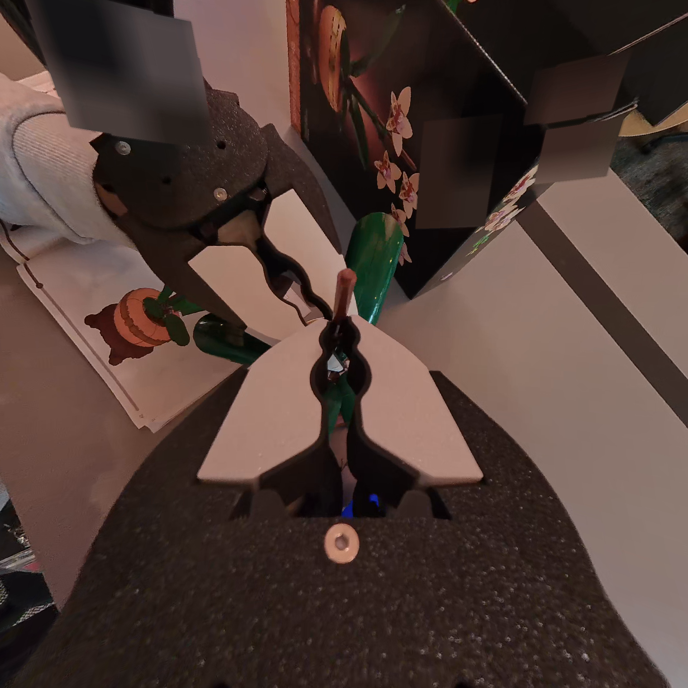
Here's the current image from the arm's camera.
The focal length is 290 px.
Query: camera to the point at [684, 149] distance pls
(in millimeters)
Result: 1514 mm
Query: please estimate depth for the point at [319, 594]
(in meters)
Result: 0.044 m
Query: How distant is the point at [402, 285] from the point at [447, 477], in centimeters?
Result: 26.6 cm
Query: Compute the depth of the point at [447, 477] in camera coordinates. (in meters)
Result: 0.064 m
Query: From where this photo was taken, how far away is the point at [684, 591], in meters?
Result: 0.277 m
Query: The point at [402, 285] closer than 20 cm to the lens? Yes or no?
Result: No
